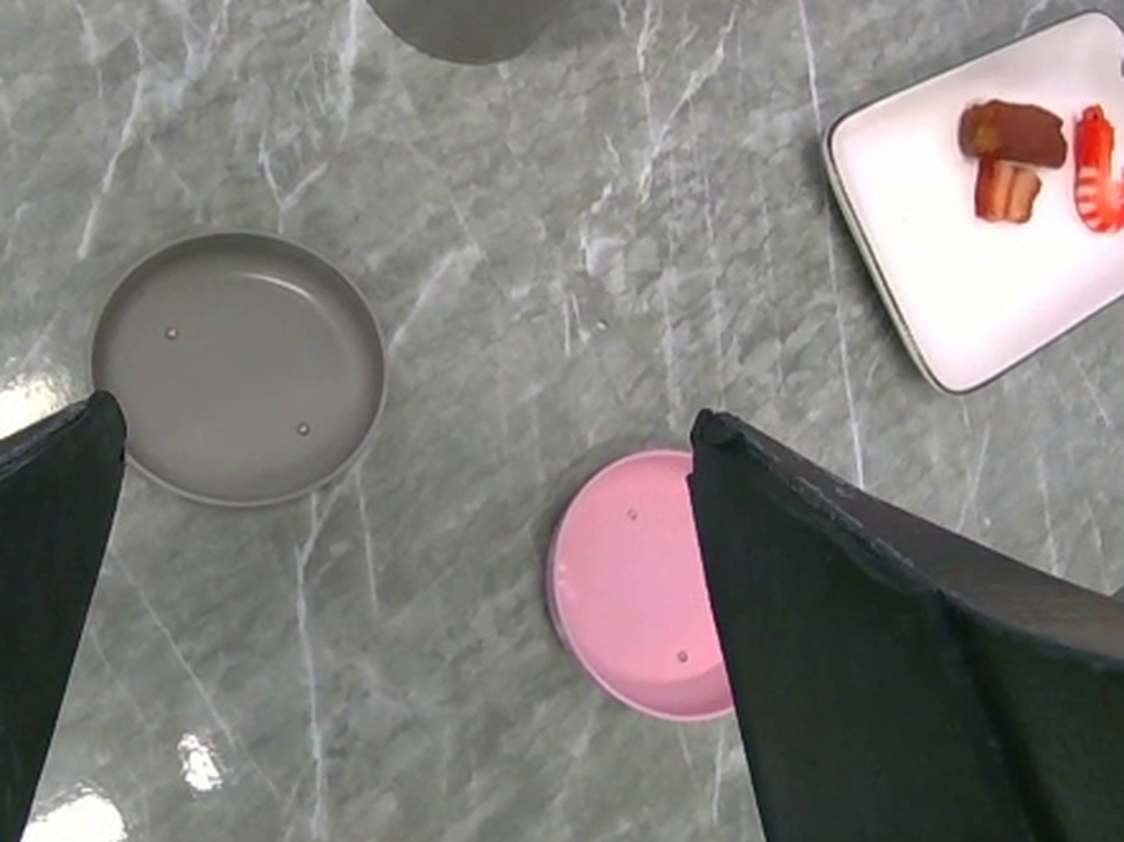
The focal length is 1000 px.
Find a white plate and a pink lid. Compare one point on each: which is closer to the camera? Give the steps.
White plate: at (980, 292), depth: about 53.0 cm
Pink lid: at (630, 602), depth: about 43.4 cm
Depths: 43.4 < 53.0
Closer: pink lid
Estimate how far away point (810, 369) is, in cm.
50.1
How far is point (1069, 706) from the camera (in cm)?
5.8
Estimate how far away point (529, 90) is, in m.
0.474
